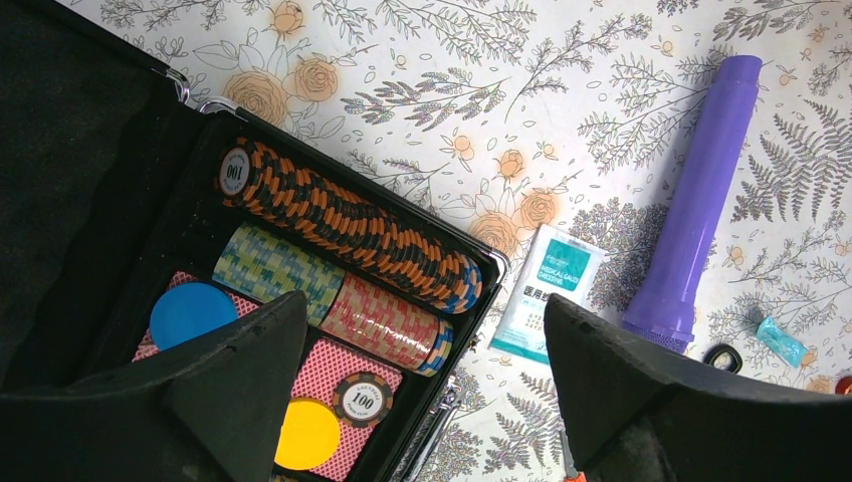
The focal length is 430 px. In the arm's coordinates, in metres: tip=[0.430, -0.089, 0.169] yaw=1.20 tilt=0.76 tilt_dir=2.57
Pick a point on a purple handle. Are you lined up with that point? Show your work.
Purple handle: at (661, 306)
Going straight down, the gripper lands at: (387, 252)
Offset right in the image: about 0.193 m
Offset up in the image: about -0.044 m
Image right, in the arm's axes = (cos(yaw), sin(yaw)) = (cos(1.20), sin(1.20)) = (0.362, 0.932)
Image up, in the arm's axes = (-sin(yaw), cos(yaw)) = (-0.932, 0.362)
Move = offset right * image right + offset up * image up = 0.193 * (0.362, 0.932) + (-0.044) * (-0.932, 0.362) = (0.111, 0.164) m
Target = tip + move = (0.430, -0.089) + (0.111, 0.164) = (0.541, 0.075) m
Distance to move = sqrt(0.111^2 + 0.164^2) = 0.198 m
Lined up (within 0.02 m)? 0.198 >= 0.02, so no
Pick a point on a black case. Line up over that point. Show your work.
Black case: at (117, 218)
Going straight down, the gripper lands at: (387, 252)
Offset right in the image: about -0.145 m
Offset up in the image: about 0.023 m
Image right, in the arm's axes = (cos(yaw), sin(yaw)) = (cos(1.20), sin(1.20)) = (0.362, 0.932)
Image up, in the arm's axes = (-sin(yaw), cos(yaw)) = (-0.932, 0.362)
Move = offset right * image right + offset up * image up = -0.145 * (0.362, 0.932) + 0.023 * (-0.932, 0.362) = (-0.074, -0.127) m
Target = tip + move = (0.430, -0.089) + (-0.074, -0.127) = (0.356, -0.216) m
Distance to move = sqrt((-0.074)^2 + (-0.127)^2) = 0.147 m
Lined up before the move (within 0.02 m)? 0.147 >= 0.02, so no
